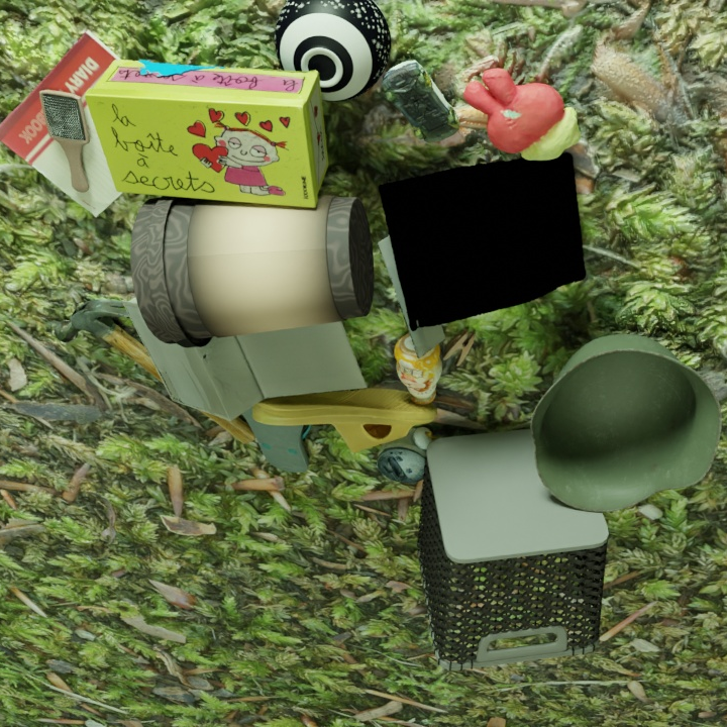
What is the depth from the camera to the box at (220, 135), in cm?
94.1
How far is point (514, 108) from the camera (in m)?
0.958
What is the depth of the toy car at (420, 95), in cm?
99.1
